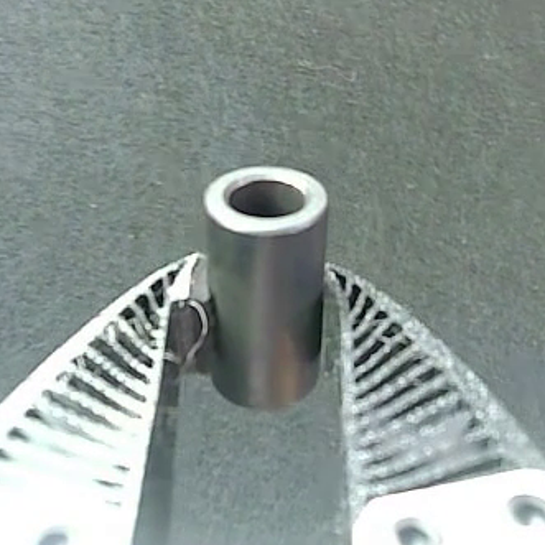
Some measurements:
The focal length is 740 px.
The upright sleeve seen at (265, 267) measures 0.017m across.
Seen from the camera, the upright sleeve seen at (265, 267) lies at a depth of 0.104m.
